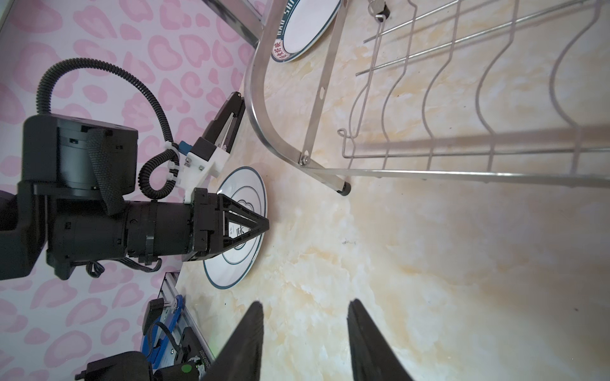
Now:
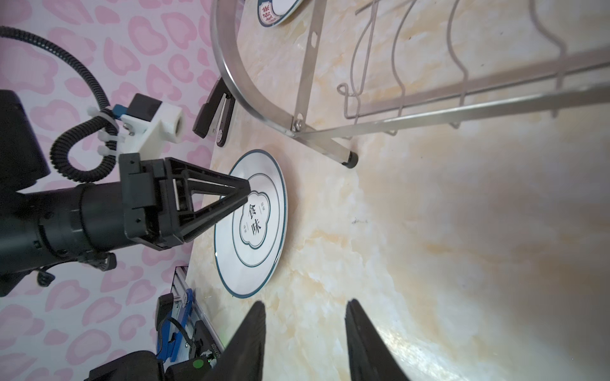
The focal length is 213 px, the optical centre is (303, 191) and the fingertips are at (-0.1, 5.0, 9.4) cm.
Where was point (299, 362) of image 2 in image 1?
[286, 366]
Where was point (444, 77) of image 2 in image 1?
[422, 132]
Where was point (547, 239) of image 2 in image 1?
[489, 268]
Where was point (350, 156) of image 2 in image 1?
[344, 186]
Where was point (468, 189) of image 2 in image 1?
[436, 224]
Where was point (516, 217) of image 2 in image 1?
[469, 249]
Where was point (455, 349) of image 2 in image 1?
[420, 353]
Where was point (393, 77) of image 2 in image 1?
[381, 127]
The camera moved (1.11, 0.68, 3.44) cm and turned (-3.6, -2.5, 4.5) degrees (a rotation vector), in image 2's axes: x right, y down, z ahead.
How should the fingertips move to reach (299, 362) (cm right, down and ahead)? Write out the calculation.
Same point in image 1: (286, 366)
Lens distortion: small
With the camera's turn undone = (286, 366) rotated by (3.6, 2.5, -4.5) degrees = (308, 345)
Parallax in y = 345 - 362 = -17 px
Pixels from centre = 345 - 191 = 154 px
Depth = (focal length · move down - pixels from centre · move ahead) / parallax = (213 · 0.68 - 154 · 3.44) / (-17) = (144.84 - 529.76) / (-17) = -384.92 / (-17) = 22.6 cm
Right of the camera ≈ -0.4 cm
Down from the camera ≈ 16.9 cm
Offset = (right, down, depth) - fingertips = (-0.4, 16.9, 22.6) - (-0.1, 5.0, 9.4) = (-0.3, 11.9, 13.2) cm
Would the fingertips close on that exact spot? no
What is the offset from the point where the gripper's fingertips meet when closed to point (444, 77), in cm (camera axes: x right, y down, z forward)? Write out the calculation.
Same point in image 1: (422, 132)
Lens distortion: small, but non-square pixels can throw off triangulation
Estimated depth ≈ 17.0 cm
Right of the camera ≈ 11.3 cm
Down from the camera ≈ -8.6 cm
Offset = (right, down, depth) - fingertips = (11.3, -8.6, 17.0) - (-0.1, 5.0, 9.4) = (11.4, -13.6, 7.6) cm
Would the fingertips close on that exact spot? no
